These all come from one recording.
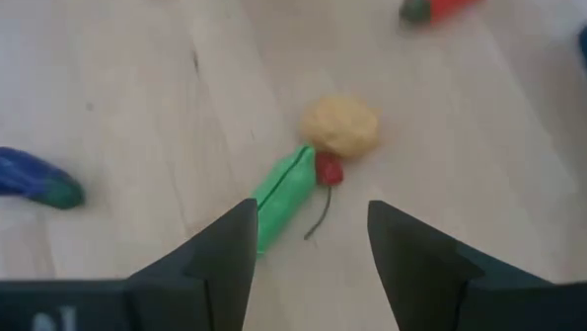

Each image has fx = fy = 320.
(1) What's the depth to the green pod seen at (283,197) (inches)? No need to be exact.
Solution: Depth: 8 inches.
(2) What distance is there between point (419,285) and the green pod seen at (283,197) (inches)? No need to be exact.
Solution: Estimated: 5 inches.
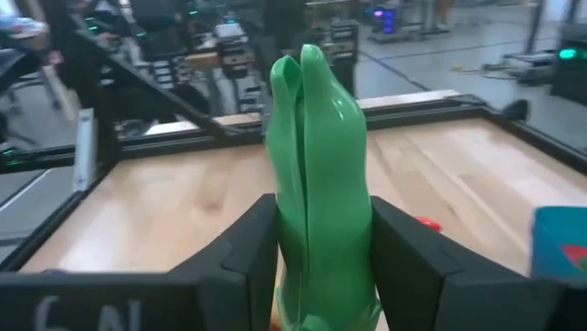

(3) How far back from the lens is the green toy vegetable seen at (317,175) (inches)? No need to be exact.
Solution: I'd say 3 inches.
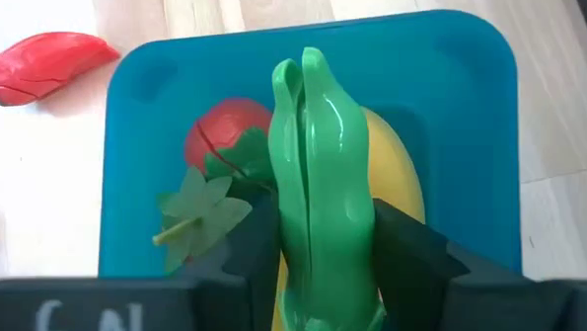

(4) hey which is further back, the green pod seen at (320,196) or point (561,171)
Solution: Point (561,171).
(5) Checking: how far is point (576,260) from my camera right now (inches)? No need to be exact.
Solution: Roughly 5 inches.
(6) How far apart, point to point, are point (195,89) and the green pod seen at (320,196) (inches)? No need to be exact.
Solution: About 3 inches apart.
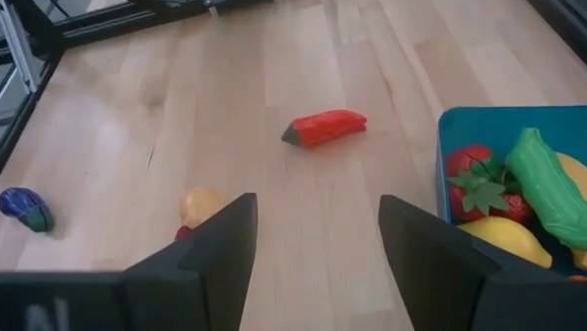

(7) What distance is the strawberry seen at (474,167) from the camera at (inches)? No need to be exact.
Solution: Somewhere near 10 inches.
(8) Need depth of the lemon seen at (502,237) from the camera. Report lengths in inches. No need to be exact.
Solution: Looks like 9 inches.
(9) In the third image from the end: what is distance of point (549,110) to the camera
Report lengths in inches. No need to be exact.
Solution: That's 104 inches.
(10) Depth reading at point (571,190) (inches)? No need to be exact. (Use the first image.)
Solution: 9 inches.
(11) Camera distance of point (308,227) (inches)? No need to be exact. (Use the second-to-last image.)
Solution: The depth is 3 inches.
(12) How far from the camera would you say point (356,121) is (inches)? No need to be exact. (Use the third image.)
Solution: Somewhere near 3 inches.
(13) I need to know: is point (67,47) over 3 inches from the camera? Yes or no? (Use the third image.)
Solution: Yes
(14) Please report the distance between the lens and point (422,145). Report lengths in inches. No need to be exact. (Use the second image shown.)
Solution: Somewhere near 21 inches.
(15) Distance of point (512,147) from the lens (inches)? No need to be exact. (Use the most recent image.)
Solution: 10 inches or so.
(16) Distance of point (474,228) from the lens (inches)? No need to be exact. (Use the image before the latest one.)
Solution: Point (474,228) sits about 4 inches away.
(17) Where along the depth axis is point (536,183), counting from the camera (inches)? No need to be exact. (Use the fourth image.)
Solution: About 9 inches from the camera.
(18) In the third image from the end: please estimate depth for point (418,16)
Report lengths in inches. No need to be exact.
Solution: The camera is 186 inches from point (418,16).
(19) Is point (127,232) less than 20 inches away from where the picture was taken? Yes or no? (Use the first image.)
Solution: Yes
